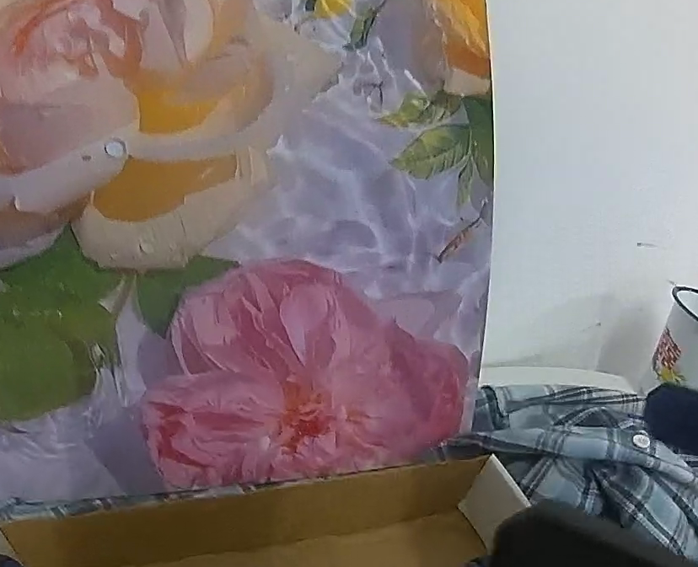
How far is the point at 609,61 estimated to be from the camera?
0.325 m

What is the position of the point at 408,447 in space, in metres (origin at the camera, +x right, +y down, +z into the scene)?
(0.035, 0.091, 0.283)

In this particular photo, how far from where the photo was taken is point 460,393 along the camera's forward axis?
11.27 inches

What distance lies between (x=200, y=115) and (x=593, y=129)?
0.281m

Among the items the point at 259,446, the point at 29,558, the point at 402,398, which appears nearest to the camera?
the point at 29,558

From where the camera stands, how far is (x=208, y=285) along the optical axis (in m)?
0.230

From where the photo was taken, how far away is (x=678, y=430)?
0.132 metres

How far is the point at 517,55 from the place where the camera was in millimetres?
300

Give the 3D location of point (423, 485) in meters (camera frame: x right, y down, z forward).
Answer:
(0.038, 0.095, 0.235)

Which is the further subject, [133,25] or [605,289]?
[605,289]

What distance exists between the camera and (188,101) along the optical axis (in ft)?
0.696

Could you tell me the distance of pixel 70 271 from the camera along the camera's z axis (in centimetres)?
20.8

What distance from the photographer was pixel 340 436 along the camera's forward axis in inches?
10.51

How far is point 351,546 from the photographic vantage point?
0.223 m

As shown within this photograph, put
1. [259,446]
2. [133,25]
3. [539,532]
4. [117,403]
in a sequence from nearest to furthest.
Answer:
[539,532] < [133,25] < [117,403] < [259,446]

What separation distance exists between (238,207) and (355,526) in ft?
0.520

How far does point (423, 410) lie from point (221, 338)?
0.391ft

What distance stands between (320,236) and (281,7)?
0.369 ft

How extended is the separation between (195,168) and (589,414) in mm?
276

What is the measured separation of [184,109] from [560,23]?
25.5 centimetres

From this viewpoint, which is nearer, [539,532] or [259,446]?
[539,532]

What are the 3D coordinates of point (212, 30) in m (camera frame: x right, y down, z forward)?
(-0.054, -0.117, 0.209)

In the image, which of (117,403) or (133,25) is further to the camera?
(117,403)
